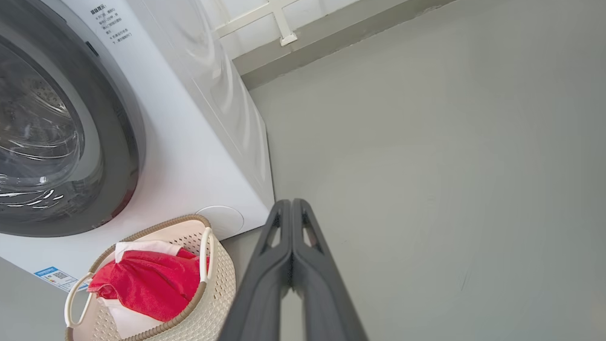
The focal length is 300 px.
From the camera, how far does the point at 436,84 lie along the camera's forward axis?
36.17 inches

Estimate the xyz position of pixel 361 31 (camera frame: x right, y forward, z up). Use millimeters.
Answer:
(243, 1302, 590)

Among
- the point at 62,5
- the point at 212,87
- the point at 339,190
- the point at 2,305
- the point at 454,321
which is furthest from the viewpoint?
the point at 2,305

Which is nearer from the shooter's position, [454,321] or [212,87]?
[454,321]

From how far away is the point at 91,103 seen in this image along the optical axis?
1.353 feet

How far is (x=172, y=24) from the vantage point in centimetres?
52.4

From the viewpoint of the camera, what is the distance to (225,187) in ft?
2.003

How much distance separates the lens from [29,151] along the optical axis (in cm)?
52.6

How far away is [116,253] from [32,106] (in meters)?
0.330

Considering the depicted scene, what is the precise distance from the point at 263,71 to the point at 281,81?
0.100m

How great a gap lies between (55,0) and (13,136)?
0.988ft

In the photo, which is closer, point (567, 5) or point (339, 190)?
point (339, 190)

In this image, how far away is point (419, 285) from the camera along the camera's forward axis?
51.5 centimetres

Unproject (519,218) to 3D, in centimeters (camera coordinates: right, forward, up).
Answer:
(38.6, 54.4, -8.6)

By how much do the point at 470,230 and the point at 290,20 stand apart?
51.14 inches

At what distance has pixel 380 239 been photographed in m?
0.605

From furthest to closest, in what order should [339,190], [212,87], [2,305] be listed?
1. [2,305]
2. [339,190]
3. [212,87]

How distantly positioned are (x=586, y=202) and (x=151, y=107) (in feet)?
2.495

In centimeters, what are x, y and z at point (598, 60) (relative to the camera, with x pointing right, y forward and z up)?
(73.2, 76.2, 27.2)

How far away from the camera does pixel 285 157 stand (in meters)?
0.920

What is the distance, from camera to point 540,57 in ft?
2.777

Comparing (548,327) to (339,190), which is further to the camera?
(339,190)

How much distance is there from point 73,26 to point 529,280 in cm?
75.8
